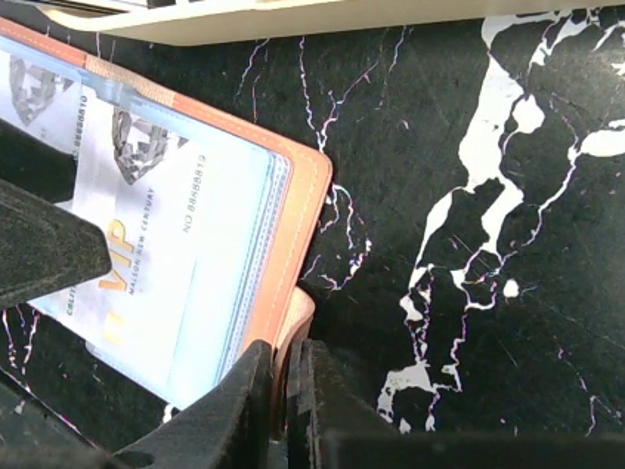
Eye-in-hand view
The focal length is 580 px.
The point at (472, 170) vs the point at (135, 222): is the first one nearer the camera? yep
camera to the point at (426, 156) distance pls The depth is 15.6 centimeters.
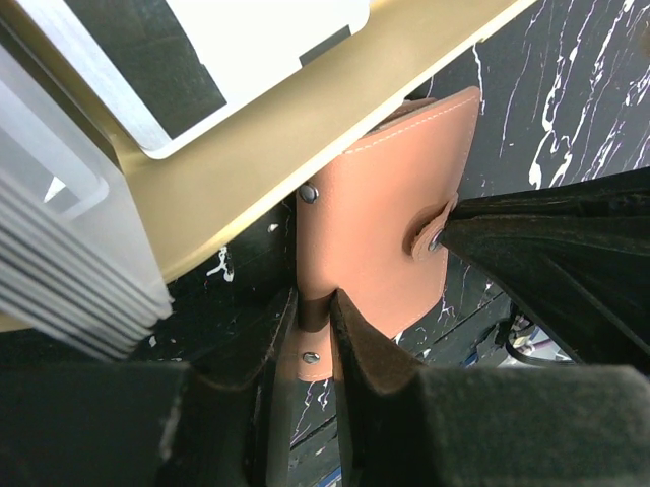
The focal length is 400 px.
camera to the point at (410, 247) distance pls The depth is 15.4 centimeters.
